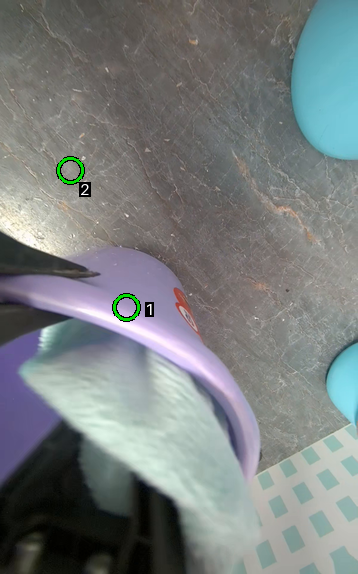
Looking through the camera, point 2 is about nine inches away.
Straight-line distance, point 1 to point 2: nine inches.
